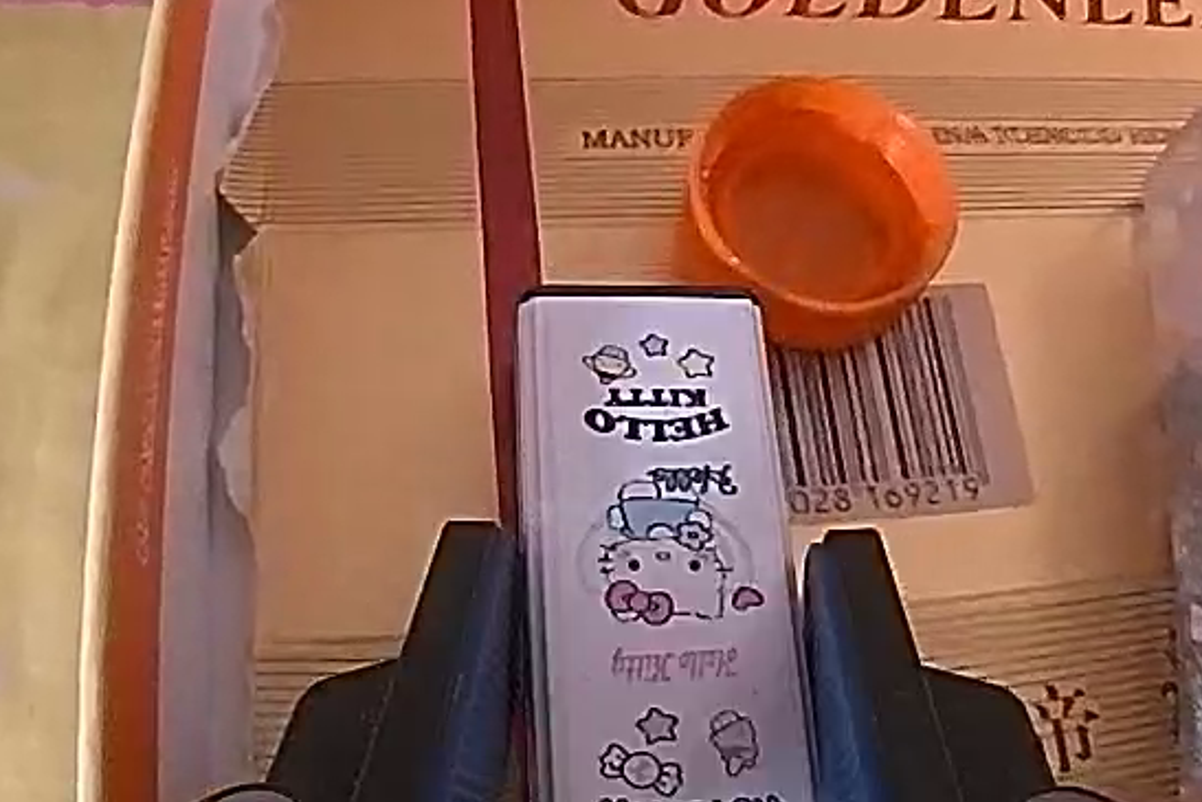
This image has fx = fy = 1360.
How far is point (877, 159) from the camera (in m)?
0.16
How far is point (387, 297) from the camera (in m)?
0.15
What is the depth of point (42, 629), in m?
0.12
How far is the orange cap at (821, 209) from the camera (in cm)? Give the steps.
Real size ≈ 3.0 cm
Edge pixels: (712, 116), (919, 293)
Size in pixels = √((919 − 712)² + (293 − 116)²) = 272 px
Distance = focal length × real size / size in pixels = 1360 × 3.0 / 272 = 15.0 cm
